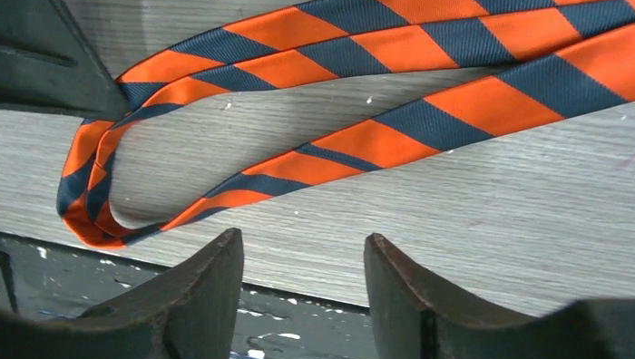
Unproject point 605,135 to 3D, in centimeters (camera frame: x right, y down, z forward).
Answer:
(13.6, -2.1, 18.6)

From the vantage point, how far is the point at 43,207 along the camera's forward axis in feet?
0.900

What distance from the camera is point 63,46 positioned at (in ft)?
0.571

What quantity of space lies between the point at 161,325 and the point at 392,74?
164 millimetres

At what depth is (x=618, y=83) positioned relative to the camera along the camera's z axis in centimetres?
17.2

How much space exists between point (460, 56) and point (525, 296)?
0.139 meters

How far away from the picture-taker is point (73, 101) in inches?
7.28

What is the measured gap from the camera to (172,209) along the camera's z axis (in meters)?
0.252

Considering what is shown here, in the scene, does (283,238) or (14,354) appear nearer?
(14,354)

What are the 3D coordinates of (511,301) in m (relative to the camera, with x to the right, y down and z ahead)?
(0.112, 0.070, 0.224)

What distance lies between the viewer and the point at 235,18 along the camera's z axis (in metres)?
0.203

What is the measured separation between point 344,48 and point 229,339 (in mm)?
139

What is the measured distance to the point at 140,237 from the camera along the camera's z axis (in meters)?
0.235

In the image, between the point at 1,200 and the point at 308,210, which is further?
the point at 1,200

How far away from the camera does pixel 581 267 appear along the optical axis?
8.25 inches

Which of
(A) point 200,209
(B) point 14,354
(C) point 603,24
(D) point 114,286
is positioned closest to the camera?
(B) point 14,354

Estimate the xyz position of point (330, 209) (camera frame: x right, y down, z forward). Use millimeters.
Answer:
(8, 18, 228)

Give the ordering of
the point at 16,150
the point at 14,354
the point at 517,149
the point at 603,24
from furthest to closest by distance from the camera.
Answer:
1. the point at 16,150
2. the point at 517,149
3. the point at 603,24
4. the point at 14,354

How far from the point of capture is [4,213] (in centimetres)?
28.4

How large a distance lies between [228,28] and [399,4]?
3.20 inches

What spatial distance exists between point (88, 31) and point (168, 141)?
0.075 m
